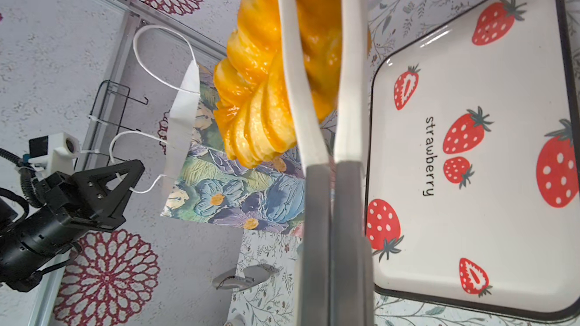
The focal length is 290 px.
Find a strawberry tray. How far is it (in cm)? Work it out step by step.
Location: (480, 226)
Opposite edges: (453, 19), (489, 311)
Size in pixels = sqrt((489 - 453)**2 + (311 - 19)**2) = 294 px
Actual size ~ 35.5 cm
Depth = focal length * actual size / size in pixels = 290 * 35.5 / 294 = 35.0 cm
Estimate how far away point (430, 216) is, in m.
0.382
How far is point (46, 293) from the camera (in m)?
0.582
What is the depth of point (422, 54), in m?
0.454
